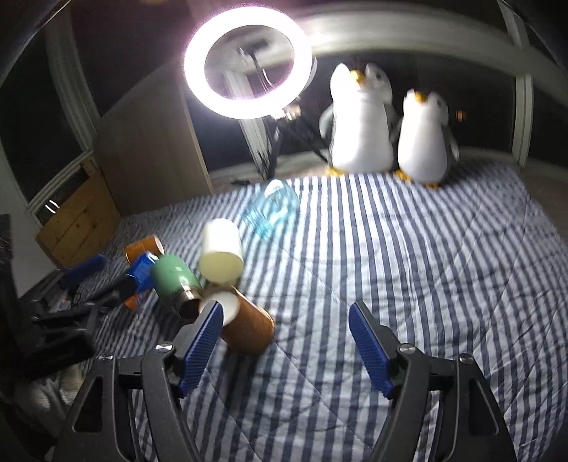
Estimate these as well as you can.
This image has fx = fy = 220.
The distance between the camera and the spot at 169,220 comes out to 60.2 centimeters.
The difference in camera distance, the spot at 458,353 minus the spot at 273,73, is -23.3 centimeters.
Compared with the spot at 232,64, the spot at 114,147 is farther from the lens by 19.1 centimeters.
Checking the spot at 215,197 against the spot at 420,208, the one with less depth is the spot at 420,208.
